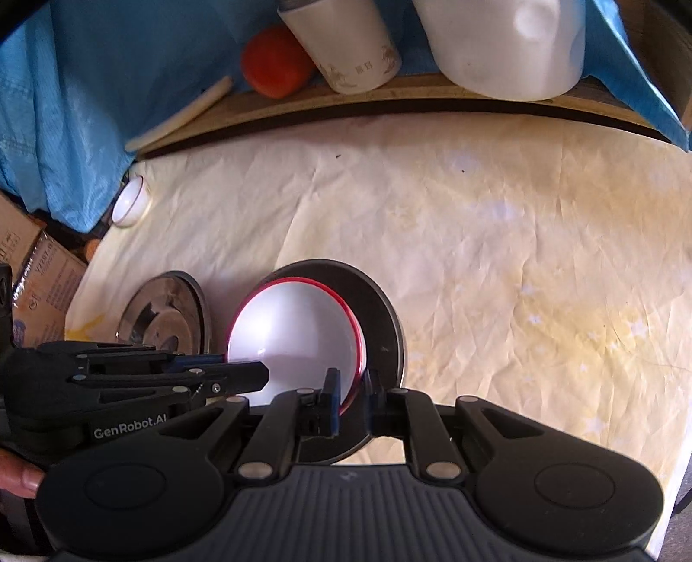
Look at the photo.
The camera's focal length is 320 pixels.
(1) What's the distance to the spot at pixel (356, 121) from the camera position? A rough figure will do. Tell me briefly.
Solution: About 27 cm.
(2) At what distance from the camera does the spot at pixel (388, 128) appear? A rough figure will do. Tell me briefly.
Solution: Estimated at 25 cm.
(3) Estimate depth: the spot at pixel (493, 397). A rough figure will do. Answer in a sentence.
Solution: I'd estimate 16 cm.
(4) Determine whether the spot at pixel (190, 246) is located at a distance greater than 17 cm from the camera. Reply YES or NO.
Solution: YES
